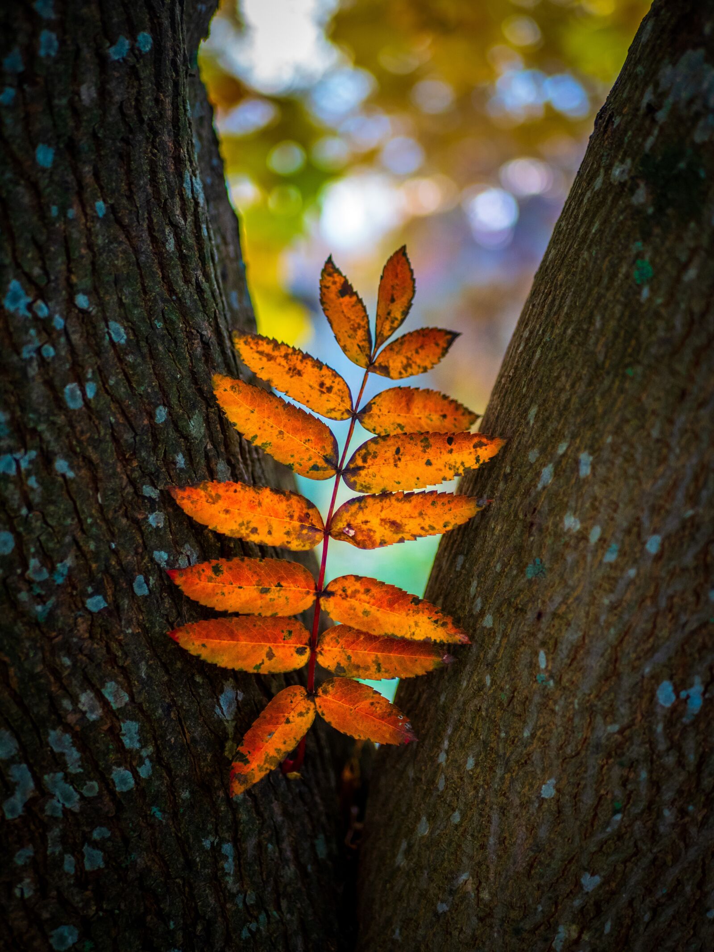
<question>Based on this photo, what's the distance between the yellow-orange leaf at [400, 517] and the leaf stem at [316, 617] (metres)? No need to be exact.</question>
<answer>~0.04 metres</answer>
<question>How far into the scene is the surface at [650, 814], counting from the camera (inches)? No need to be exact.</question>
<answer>About 7 inches.</answer>
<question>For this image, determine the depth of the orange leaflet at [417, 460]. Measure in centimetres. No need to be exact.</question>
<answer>I'd estimate 21 centimetres.</answer>
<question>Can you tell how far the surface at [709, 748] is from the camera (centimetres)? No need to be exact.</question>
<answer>I'd estimate 18 centimetres.</answer>
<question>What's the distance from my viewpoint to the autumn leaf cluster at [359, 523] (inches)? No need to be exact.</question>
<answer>I'd say 8 inches.</answer>
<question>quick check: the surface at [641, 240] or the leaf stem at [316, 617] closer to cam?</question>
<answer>Should be the surface at [641, 240].</answer>
